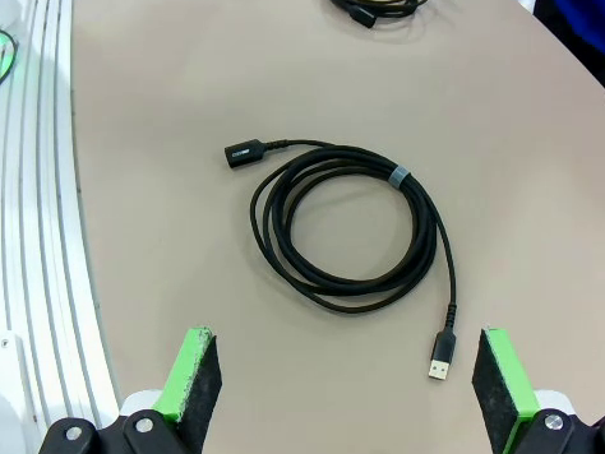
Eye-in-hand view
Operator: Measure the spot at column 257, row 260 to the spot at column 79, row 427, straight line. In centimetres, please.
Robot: I get 26.6 centimetres.
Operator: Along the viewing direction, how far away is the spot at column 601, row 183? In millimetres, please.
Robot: Around 403 millimetres.
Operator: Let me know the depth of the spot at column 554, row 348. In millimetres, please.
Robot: Around 318 millimetres.
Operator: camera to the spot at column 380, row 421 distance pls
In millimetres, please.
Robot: It's about 293 millimetres away.
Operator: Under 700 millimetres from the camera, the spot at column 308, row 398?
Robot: Yes
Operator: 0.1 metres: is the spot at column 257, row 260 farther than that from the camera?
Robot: Yes
